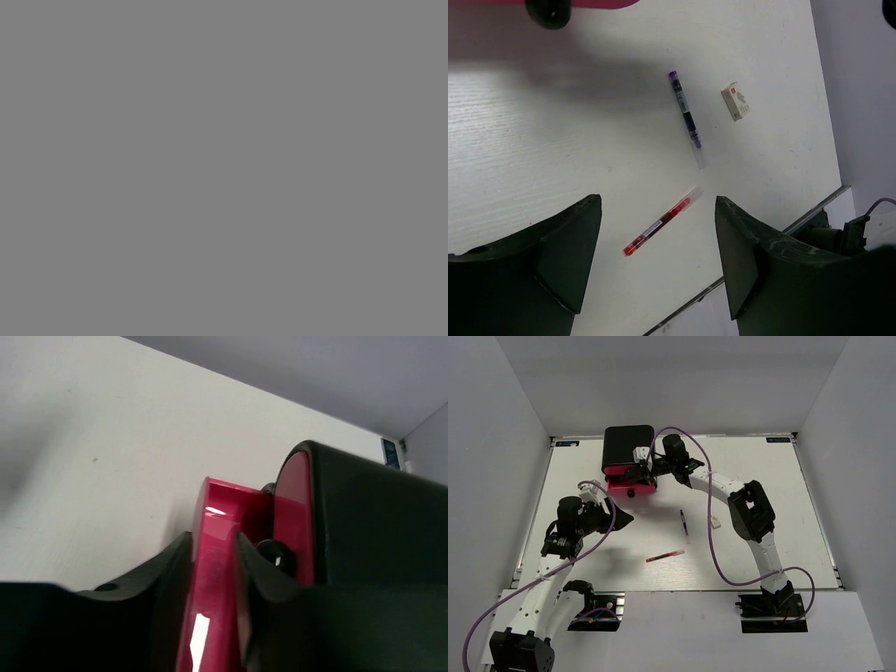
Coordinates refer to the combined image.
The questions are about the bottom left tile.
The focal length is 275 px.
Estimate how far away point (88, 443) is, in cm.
34.4
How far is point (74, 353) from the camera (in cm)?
40.9
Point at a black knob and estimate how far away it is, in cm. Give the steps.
Position in the image: (270, 549)
Opposite edges: (261, 541), (296, 568)
Span in pixels = √((296 − 261)² + (568 − 541)²) = 44 px
Physical span ≈ 2.7 cm
Distance = focal length × physical span ÷ span in pixels = 275 × 2.7 ÷ 44 = 16.9 cm
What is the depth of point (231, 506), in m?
0.260
